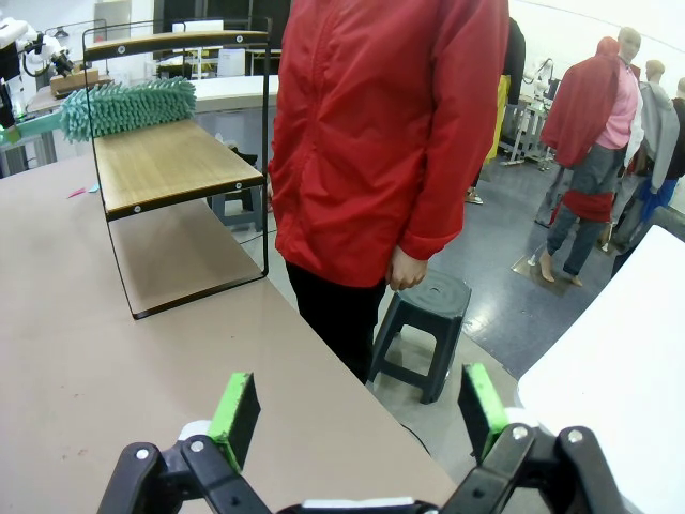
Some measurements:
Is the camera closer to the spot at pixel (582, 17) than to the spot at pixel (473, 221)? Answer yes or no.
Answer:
No.
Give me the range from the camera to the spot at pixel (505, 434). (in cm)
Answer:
9 centimeters.
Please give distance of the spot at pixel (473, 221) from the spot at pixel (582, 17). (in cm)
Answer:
430 centimeters.
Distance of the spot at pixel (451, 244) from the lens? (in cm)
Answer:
244 centimeters.
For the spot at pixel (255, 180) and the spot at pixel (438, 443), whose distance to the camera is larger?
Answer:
The spot at pixel (438, 443).
